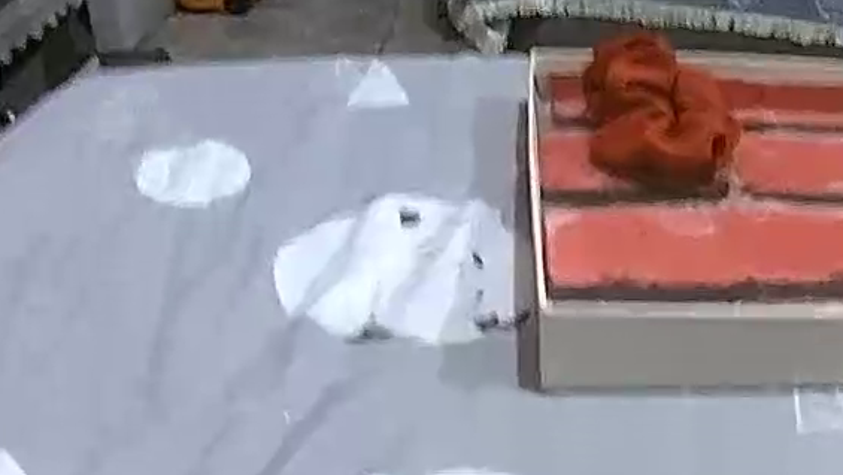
If the camera had to face the orange scrunchie squarely, which way would it rotate, left or right? Answer: right
After a top-bottom mirror of this image, would the orange scrunchie sit in the right or left half? Answer: right
